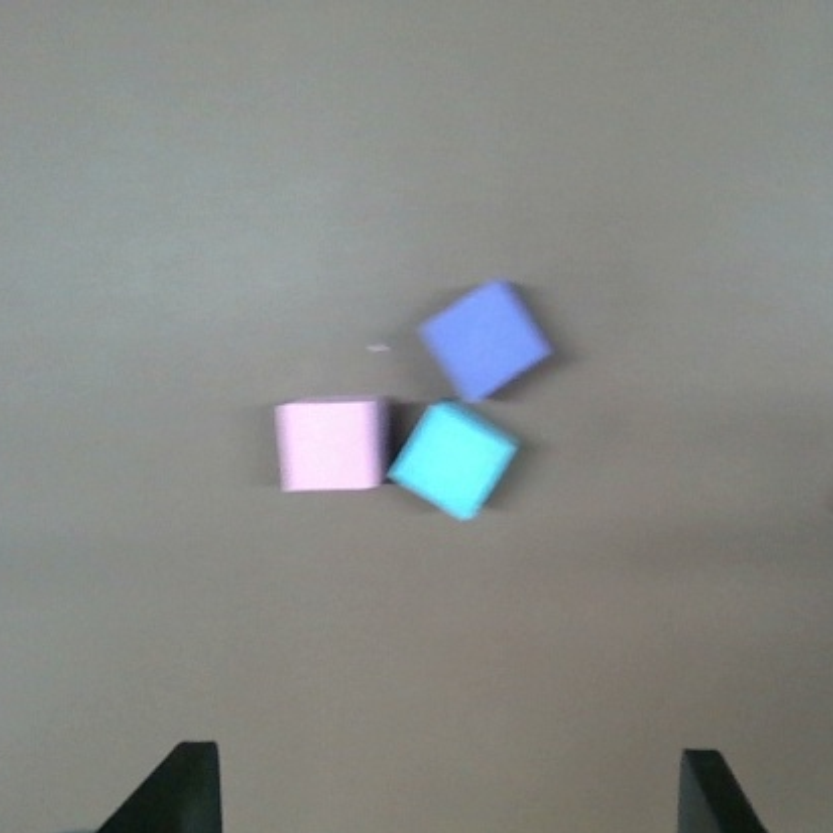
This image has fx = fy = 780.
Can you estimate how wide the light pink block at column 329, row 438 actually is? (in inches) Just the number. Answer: 2.9
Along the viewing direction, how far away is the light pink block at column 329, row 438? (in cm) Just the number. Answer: 53.6
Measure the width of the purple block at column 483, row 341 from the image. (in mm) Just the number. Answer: 66
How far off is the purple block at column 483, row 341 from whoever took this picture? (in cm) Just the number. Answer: 51.3
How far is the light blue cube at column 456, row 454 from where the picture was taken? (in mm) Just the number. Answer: 532
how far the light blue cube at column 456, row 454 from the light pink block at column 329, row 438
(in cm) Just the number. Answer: 8.8
